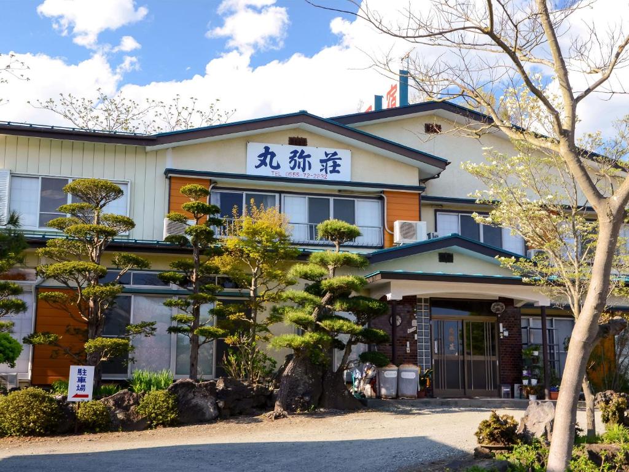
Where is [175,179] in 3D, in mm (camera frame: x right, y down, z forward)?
(-3832, -1548, 19422)

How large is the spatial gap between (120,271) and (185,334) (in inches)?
89.7

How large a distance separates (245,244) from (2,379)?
6.34 m

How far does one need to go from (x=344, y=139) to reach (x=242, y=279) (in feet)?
20.3

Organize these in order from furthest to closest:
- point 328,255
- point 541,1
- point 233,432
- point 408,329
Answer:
point 408,329
point 328,255
point 233,432
point 541,1

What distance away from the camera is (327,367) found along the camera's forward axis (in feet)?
49.8

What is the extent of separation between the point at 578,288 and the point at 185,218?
893 centimetres

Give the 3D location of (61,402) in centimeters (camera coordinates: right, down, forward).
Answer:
(-458, 301, 1277)

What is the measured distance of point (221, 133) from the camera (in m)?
19.6

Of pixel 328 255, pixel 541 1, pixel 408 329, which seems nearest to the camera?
pixel 541 1

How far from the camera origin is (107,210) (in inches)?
744

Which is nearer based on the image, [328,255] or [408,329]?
[328,255]

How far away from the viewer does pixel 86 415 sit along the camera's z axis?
12664mm

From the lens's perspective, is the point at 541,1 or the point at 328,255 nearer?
the point at 541,1

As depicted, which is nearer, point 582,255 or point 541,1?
point 541,1

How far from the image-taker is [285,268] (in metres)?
18.2

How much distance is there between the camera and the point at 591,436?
11.0m

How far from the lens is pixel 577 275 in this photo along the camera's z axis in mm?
11547

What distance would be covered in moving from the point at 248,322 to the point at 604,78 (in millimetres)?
10293

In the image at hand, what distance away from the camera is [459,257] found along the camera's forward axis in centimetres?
1880

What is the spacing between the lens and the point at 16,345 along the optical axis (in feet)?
43.5

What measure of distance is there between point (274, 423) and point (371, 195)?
358 inches

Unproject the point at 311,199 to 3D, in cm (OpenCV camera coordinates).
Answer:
(-10, -106, 2047)
